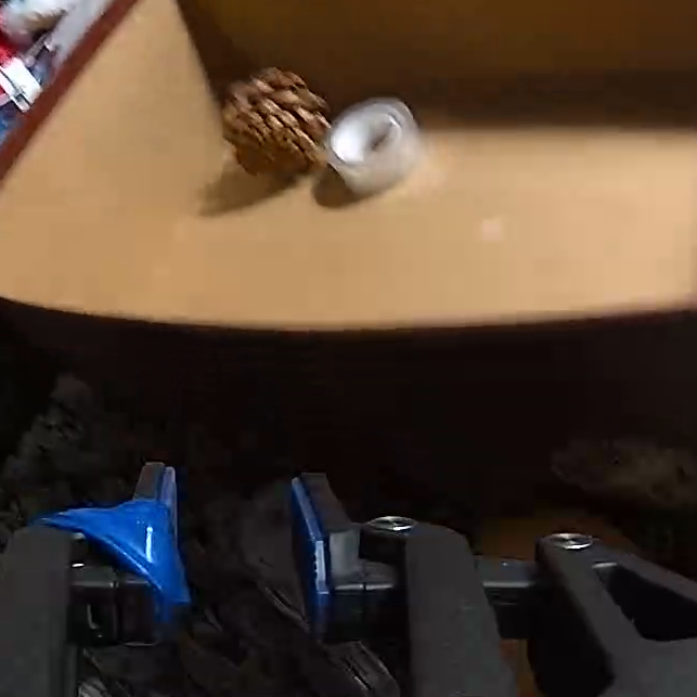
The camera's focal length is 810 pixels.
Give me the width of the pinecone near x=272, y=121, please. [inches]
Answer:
Around 1.9 in
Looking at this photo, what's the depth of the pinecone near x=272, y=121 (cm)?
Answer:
Around 35.1 cm
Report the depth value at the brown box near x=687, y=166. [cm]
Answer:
Around 26.0 cm
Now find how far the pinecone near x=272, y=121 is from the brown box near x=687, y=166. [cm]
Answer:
Around 17.6 cm
